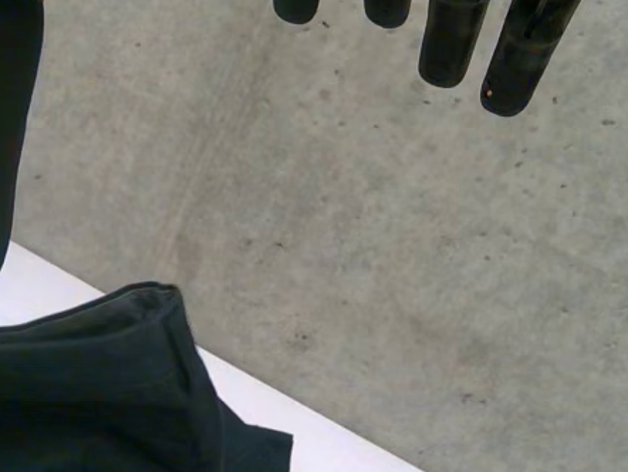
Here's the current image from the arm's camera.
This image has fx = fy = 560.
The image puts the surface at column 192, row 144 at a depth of 69.6 cm.
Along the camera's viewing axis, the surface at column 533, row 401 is 65.6 cm out.
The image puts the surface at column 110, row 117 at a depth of 71.2 cm.
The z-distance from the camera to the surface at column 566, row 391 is 64.9 cm.
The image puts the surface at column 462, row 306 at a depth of 65.8 cm.
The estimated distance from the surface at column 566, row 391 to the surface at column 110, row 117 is 64.3 cm.
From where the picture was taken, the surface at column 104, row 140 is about 71.7 cm away.
